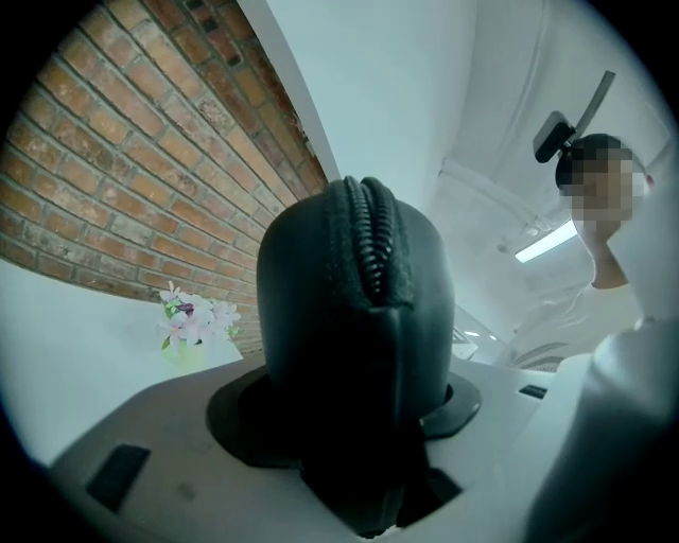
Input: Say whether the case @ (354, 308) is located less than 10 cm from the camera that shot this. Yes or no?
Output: yes
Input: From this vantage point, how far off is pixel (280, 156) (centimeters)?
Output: roughly 43.5 cm
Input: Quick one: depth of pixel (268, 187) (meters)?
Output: roughly 0.478 m
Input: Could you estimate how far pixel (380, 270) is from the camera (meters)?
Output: roughly 0.067 m
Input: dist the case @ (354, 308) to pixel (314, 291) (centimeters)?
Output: roughly 1.9 cm
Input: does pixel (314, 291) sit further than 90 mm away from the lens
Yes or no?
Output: no
